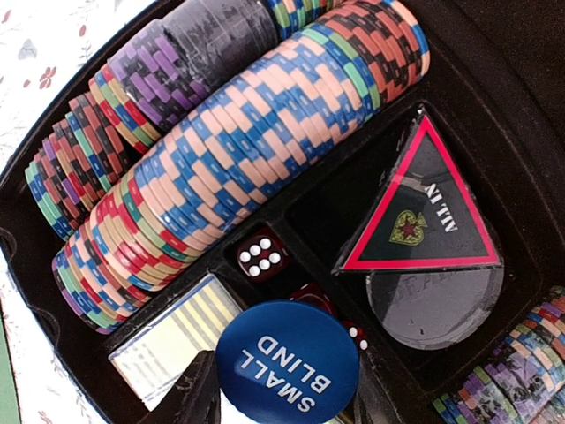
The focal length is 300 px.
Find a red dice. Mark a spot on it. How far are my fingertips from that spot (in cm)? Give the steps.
Where the fingertips would meet: at (288, 364), depth: about 9.3 cm
Red dice: at (263, 256), depth: about 10.3 cm
Forward = object depth - fingertip depth = 10.3 - 9.3 = 1.0 cm
Right of the fingertips: about -0.9 cm
Down from the fingertips: about -3.6 cm
Straight-line distance = sqrt(forward^2 + right^2 + down^2) = sqrt(1.0^2 + (-0.9)^2 + (-3.6)^2) = 3.8 cm
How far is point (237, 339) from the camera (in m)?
0.08
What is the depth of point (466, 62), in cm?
8.0
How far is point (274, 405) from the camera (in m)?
0.07
